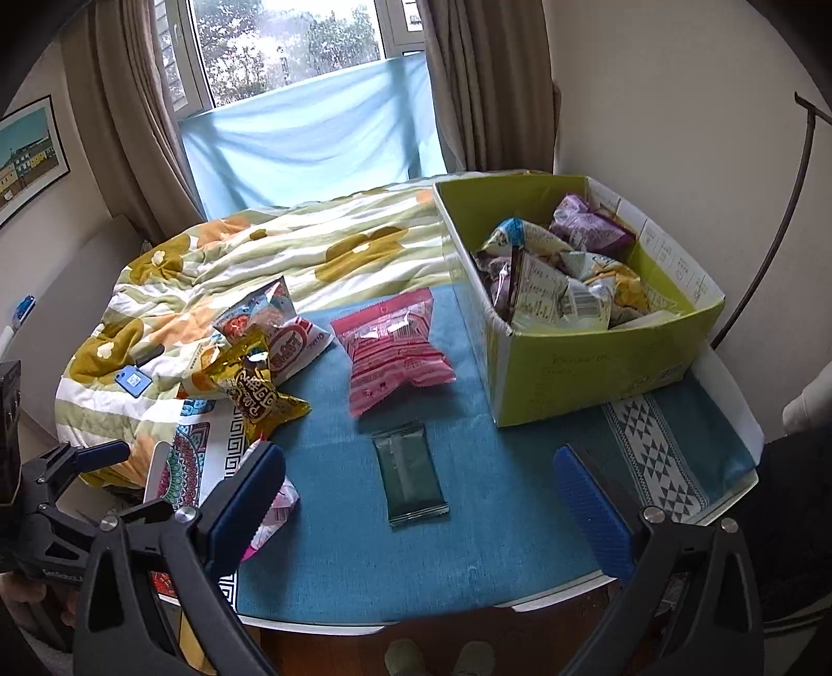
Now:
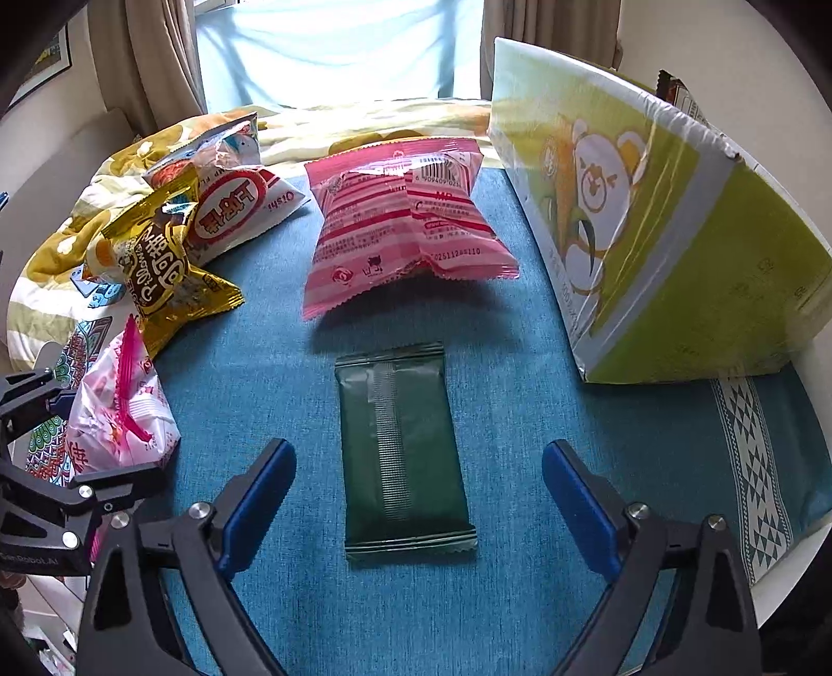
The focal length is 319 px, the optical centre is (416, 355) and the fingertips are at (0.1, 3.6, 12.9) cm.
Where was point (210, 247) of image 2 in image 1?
[278, 375]
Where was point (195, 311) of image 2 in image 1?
[284, 418]
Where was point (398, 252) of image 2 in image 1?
[394, 378]
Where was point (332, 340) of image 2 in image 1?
[367, 425]
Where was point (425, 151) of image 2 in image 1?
[398, 307]
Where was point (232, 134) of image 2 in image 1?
[273, 296]
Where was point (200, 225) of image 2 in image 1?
[270, 363]
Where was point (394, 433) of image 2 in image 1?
[404, 465]
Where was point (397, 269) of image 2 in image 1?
[394, 386]
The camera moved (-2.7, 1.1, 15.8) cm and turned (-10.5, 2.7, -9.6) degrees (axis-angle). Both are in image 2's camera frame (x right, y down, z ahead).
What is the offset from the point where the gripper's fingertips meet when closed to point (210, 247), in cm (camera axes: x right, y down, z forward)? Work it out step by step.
Match in image 1: (278, 375)
Lens distortion: too large to triangulate
Estimated depth: about 19.0 cm
Right of the camera: about -15.2 cm
Down from the camera: about -8.0 cm
Offset = (right, down, depth) - fingertips = (-15.2, -8.0, 19.0) - (0.1, 3.6, 12.9) = (-15.3, -11.6, 6.1) cm
Is that point where the fingertips would close? no
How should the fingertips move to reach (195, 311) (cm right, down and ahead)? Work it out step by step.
Match in image 1: (284, 418)
Lens distortion: too large to triangulate
Estimated depth: about 16.3 cm
Right of the camera: about -13.8 cm
Down from the camera: about -2.8 cm
Offset = (right, down, depth) - fingertips = (-13.8, -2.8, 16.3) - (0.1, 3.6, 12.9) = (-13.9, -6.4, 3.4) cm
Is that point where the fingertips would close? no
